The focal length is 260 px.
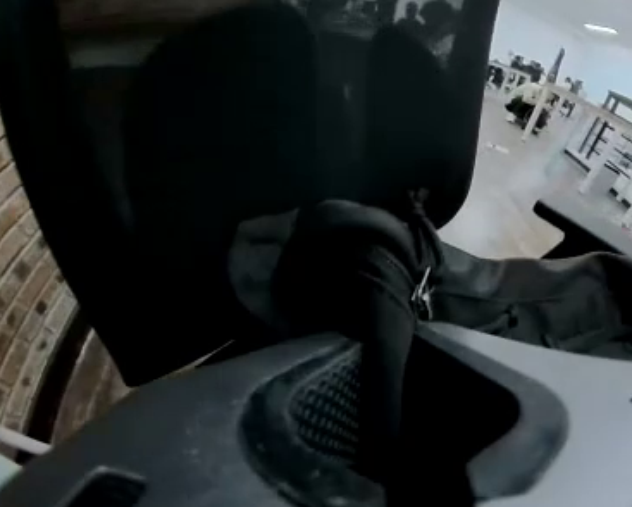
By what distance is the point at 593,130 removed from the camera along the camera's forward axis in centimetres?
172.5

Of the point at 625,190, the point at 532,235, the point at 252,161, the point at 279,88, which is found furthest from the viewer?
the point at 625,190

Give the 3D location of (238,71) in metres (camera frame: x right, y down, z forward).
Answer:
(-0.054, -0.109, 0.140)

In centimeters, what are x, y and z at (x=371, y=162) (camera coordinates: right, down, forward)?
(5.0, -8.5, 23.2)

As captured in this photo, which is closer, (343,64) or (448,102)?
(343,64)

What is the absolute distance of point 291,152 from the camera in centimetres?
19.2

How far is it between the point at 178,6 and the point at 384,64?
162mm

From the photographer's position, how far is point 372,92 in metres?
0.190

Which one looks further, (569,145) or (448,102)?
(569,145)

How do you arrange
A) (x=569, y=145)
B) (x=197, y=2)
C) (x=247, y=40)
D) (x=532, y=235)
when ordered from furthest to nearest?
(x=569, y=145)
(x=532, y=235)
(x=247, y=40)
(x=197, y=2)

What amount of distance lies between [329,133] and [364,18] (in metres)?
0.098

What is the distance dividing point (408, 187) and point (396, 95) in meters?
0.107

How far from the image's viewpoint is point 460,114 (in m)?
0.248

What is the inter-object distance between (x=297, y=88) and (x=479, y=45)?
9.70 inches

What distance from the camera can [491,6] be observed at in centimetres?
17.5

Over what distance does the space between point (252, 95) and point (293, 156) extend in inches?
2.20

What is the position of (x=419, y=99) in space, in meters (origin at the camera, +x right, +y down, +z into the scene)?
(0.098, -0.153, 0.214)

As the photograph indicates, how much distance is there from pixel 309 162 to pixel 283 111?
4.8 centimetres

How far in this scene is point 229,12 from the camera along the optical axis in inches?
4.54

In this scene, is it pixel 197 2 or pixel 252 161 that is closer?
pixel 197 2

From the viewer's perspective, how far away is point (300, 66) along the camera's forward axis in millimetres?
153

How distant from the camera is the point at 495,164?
5.472 feet

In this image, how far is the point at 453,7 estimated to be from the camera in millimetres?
164
